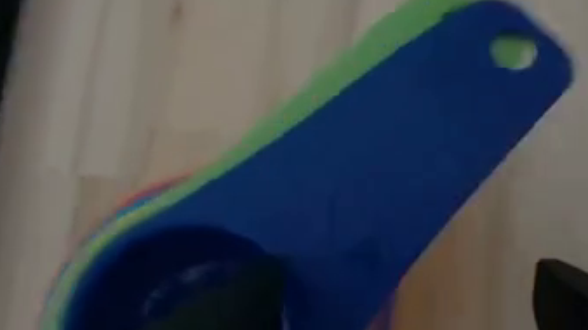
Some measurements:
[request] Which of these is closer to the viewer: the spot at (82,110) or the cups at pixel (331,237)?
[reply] The cups at pixel (331,237).
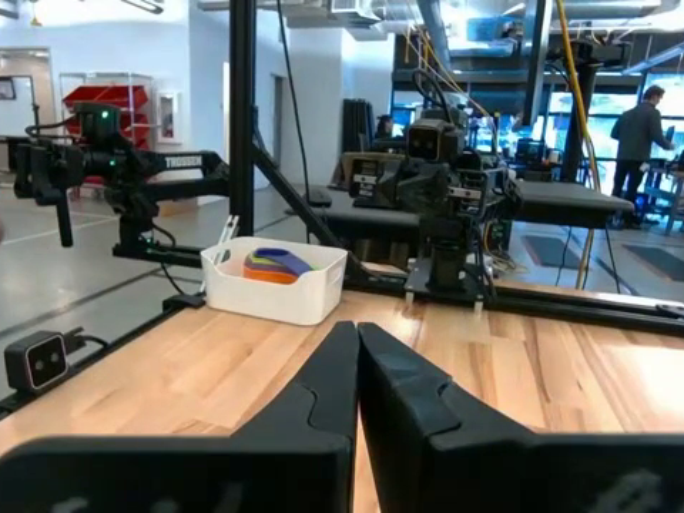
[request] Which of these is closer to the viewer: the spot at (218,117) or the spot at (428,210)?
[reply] The spot at (428,210).
